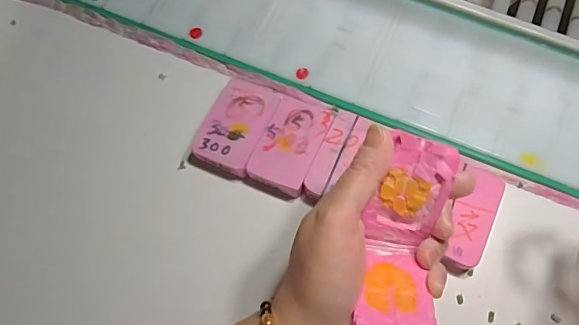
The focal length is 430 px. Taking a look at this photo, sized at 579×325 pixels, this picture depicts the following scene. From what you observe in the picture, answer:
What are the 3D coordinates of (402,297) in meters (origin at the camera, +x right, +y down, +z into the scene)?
(0.062, 0.074, 0.228)

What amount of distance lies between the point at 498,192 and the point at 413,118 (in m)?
0.087

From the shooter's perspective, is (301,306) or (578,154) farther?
(578,154)

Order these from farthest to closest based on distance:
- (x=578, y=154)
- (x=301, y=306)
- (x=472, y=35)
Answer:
1. (x=472, y=35)
2. (x=578, y=154)
3. (x=301, y=306)

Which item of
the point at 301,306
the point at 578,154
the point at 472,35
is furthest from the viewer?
the point at 472,35

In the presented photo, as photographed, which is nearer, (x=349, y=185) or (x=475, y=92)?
(x=349, y=185)

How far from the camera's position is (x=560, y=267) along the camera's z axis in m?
0.293

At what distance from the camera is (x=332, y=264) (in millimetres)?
215

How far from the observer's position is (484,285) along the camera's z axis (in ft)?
0.961

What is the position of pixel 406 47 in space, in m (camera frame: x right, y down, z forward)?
(0.098, -0.096, 0.354)

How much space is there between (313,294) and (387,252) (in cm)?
6.2

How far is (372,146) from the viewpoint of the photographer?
0.760ft

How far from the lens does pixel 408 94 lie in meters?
0.343

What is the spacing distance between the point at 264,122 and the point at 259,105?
1.5 centimetres

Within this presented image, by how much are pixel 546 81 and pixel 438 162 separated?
17.2 centimetres

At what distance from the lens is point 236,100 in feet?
1.125

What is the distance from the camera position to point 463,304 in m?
0.290

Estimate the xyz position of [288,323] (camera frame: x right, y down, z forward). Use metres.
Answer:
(0.000, 0.083, 0.221)

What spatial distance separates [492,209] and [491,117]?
0.259 feet

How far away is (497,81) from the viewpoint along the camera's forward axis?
0.334 m

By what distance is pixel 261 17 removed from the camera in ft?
1.239

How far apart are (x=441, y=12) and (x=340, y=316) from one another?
0.274 m
